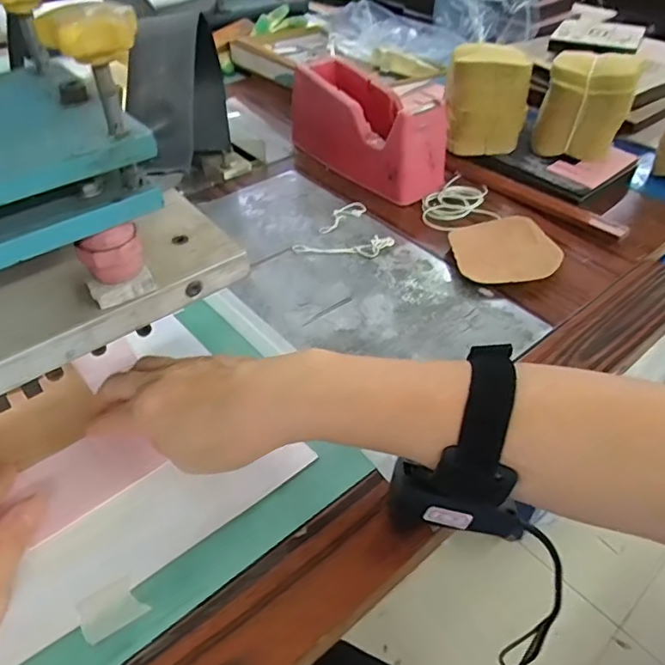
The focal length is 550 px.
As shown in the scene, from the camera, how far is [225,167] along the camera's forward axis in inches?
24.20

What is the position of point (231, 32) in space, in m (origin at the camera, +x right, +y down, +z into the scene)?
(-0.159, -0.474, 0.863)

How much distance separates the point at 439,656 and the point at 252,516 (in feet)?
2.641

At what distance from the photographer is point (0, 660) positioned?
26.5 cm

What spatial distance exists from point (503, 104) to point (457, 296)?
23.6cm

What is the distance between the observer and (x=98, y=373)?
403mm

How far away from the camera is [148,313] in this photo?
31.3cm

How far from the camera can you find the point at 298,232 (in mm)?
539

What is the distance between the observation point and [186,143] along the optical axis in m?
0.425

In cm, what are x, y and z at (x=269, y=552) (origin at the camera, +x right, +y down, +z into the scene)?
(-3.6, 12.6, 31.4)

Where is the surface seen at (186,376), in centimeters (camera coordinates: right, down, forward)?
(-8.1, 2.5, 30.5)

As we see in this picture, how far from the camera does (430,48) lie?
0.816 meters

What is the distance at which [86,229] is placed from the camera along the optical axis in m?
0.262

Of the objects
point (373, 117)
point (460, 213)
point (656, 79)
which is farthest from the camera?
point (656, 79)

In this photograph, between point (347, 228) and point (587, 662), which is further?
point (587, 662)

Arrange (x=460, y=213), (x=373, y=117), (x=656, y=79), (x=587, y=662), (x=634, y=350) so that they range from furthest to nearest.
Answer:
1. (x=587, y=662)
2. (x=656, y=79)
3. (x=373, y=117)
4. (x=460, y=213)
5. (x=634, y=350)

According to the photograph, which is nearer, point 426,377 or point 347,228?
point 426,377

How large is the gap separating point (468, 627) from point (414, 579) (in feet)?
0.383

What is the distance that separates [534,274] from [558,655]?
32.81 inches

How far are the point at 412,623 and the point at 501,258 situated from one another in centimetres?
75.8

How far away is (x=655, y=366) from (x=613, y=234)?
0.664 metres

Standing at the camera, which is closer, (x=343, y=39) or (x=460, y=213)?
(x=460, y=213)

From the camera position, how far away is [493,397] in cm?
25.7
